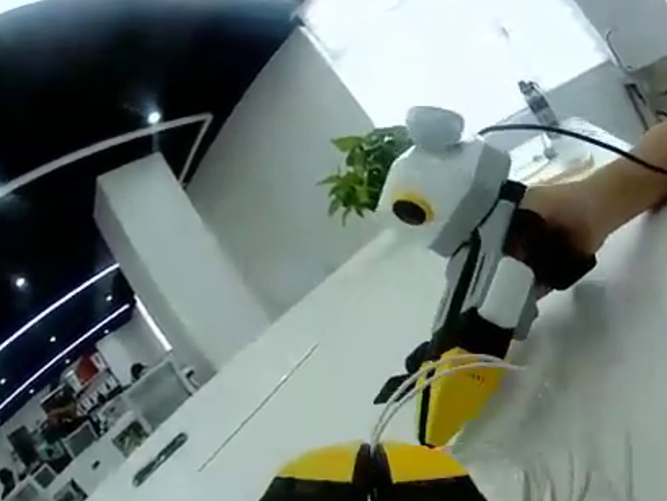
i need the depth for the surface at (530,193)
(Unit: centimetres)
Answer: 21.0
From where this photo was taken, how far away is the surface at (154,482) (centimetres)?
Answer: 41.3
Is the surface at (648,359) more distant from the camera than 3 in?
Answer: yes
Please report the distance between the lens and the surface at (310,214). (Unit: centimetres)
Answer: 309.9
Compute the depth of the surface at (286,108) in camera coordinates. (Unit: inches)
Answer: 110.5
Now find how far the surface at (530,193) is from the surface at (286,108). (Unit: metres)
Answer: 2.913
